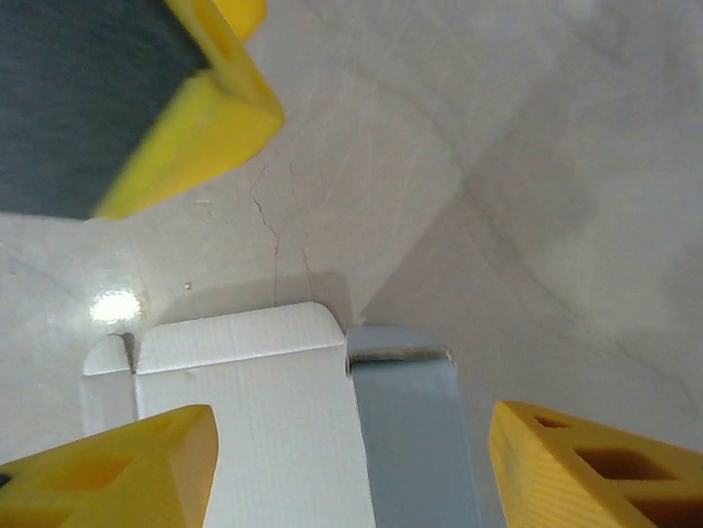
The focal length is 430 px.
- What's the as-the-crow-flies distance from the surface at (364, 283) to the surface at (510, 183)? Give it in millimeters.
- Roughly 105 mm in a straight line.
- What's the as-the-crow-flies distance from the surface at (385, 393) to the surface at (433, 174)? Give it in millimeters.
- Roughly 168 mm in a straight line.
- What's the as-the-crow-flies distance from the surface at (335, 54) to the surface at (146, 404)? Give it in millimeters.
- Roughly 240 mm in a straight line.
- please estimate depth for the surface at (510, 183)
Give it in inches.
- 10.1 in from the camera.
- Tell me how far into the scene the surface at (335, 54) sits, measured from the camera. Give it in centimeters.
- Looks like 26.6 cm.
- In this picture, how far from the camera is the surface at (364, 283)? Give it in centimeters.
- Approximately 25.4 cm.
